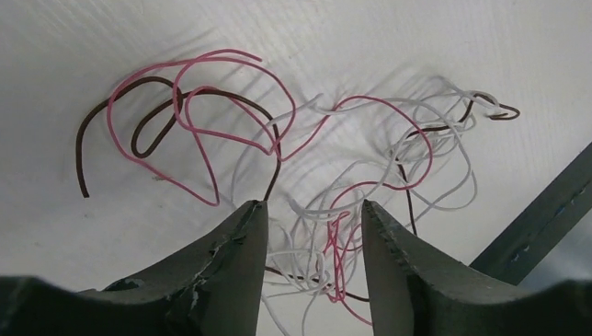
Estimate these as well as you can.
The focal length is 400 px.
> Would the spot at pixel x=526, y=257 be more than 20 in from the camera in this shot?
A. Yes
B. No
B.
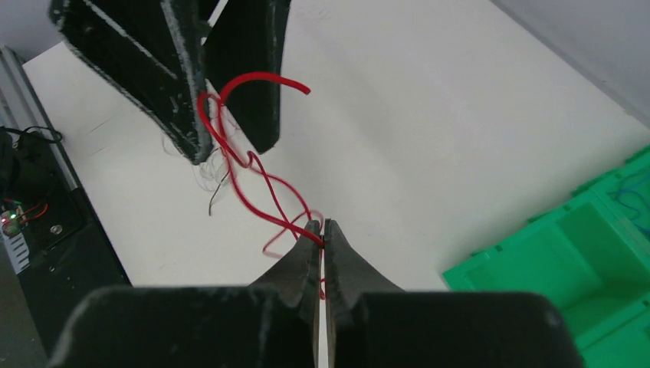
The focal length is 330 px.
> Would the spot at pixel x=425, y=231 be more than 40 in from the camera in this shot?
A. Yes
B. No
B.
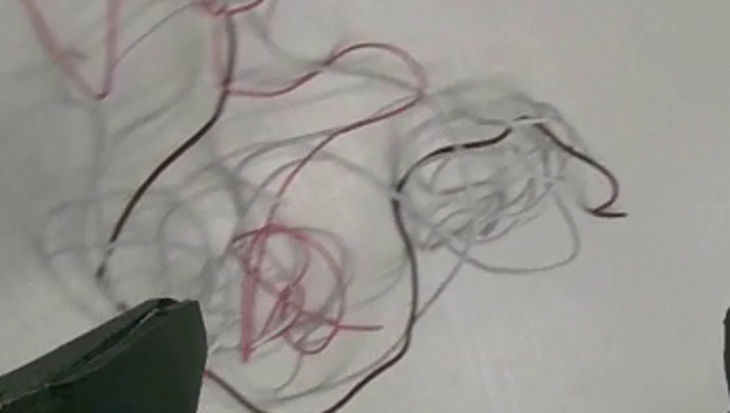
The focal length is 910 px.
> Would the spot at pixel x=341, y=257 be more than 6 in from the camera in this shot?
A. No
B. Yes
B.
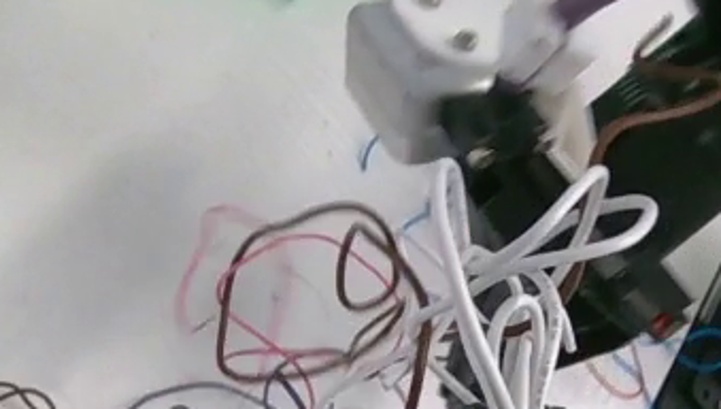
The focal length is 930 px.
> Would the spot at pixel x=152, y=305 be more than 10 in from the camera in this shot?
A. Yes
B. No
A.
